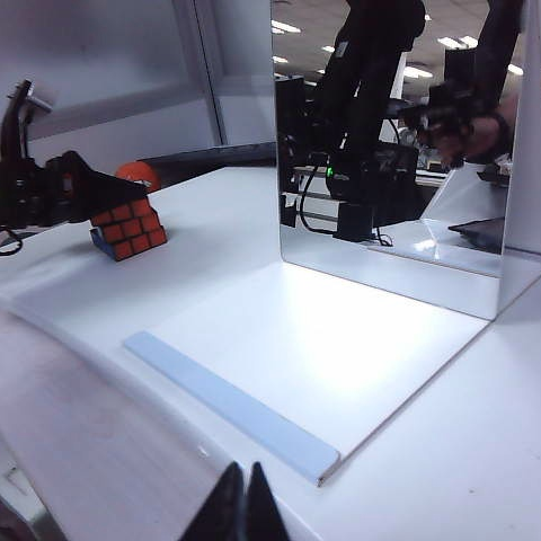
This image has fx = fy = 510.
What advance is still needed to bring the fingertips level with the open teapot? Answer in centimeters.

not found

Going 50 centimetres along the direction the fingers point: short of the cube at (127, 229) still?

nope

